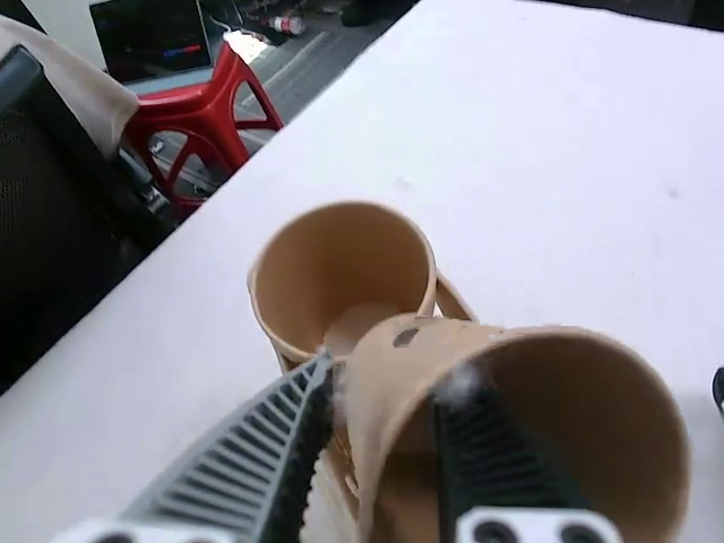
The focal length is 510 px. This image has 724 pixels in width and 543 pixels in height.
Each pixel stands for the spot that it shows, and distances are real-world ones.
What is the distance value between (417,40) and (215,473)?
46.1cm

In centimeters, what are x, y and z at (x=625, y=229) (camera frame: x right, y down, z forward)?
(18.7, -2.5, 35.5)

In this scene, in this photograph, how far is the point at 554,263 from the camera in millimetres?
352

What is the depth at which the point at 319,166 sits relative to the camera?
42.5 cm

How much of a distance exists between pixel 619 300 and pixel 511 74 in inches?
8.44

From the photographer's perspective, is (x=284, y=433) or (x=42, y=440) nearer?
(x=284, y=433)

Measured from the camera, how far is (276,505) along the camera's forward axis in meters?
0.087

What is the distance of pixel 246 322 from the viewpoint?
14.73 inches

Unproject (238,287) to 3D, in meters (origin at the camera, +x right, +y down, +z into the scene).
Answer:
(-0.087, 0.017, 0.388)

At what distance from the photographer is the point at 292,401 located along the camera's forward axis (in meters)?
0.117

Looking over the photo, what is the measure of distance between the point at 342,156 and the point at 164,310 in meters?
0.187

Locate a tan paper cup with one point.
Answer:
(566,420)

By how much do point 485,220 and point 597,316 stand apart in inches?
3.93

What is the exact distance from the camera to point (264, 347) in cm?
36.3

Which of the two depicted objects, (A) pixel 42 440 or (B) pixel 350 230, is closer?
(B) pixel 350 230

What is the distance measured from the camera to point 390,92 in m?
0.449

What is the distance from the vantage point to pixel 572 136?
0.397m

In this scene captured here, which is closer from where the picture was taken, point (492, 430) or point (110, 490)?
point (492, 430)
